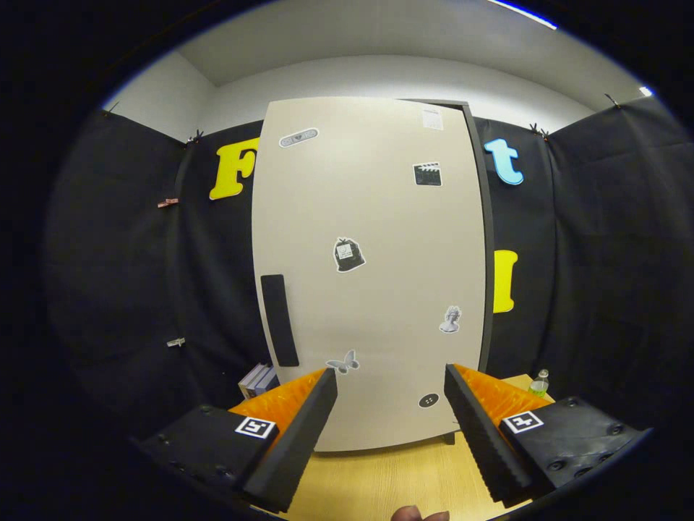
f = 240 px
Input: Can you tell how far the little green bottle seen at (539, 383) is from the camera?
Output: 437 mm
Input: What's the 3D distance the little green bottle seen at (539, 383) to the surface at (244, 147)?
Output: 1560 mm
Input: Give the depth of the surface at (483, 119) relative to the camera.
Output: 792 mm
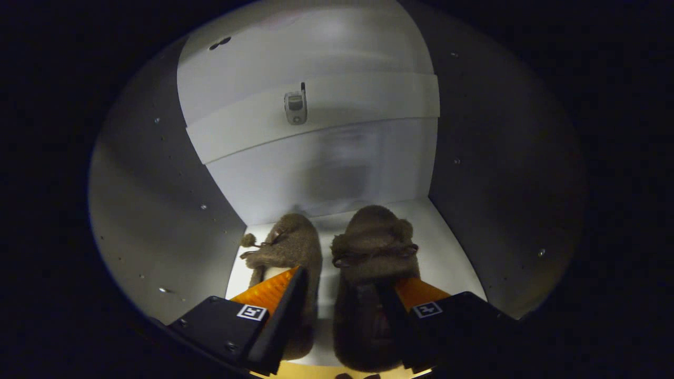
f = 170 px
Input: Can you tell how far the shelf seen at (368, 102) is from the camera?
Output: 180 mm
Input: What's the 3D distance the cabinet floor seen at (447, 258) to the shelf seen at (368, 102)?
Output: 244 mm
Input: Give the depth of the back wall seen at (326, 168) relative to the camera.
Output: 235 mm
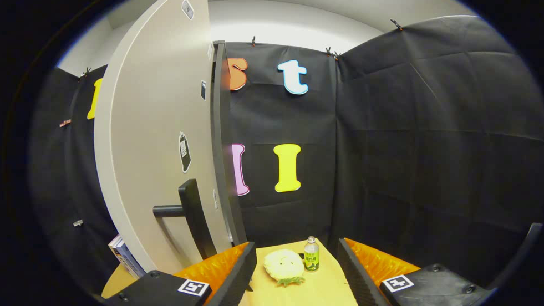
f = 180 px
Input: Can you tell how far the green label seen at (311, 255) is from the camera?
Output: 617 mm
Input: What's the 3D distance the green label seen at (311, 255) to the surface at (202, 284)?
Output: 706 mm
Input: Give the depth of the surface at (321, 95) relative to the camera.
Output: 1024 mm
